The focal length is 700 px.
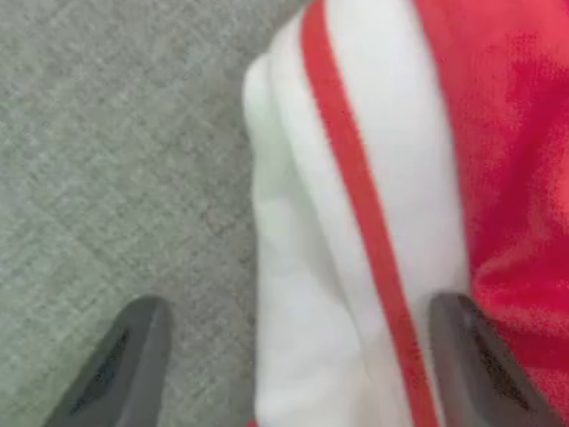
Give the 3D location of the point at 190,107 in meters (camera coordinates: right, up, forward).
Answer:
(-0.013, 0.015, 0.097)

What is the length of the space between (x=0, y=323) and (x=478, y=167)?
0.235 ft

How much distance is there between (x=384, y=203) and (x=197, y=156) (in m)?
0.027

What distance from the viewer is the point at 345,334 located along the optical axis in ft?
0.328

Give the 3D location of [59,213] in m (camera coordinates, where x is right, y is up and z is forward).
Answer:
(-0.031, 0.000, 0.095)

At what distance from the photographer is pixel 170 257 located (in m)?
0.098

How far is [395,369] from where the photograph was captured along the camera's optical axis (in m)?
0.098

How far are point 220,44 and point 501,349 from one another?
0.056 m

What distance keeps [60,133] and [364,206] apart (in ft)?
0.141

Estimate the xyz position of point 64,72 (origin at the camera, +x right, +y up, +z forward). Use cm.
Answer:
(-2.9, 1.9, 9.4)

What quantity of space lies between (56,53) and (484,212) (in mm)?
65

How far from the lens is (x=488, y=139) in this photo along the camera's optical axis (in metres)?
0.102

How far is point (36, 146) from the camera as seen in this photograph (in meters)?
0.094

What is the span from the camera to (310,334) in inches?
3.86

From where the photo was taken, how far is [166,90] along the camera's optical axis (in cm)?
9.7

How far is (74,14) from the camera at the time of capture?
94 mm

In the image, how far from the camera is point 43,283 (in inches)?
3.74
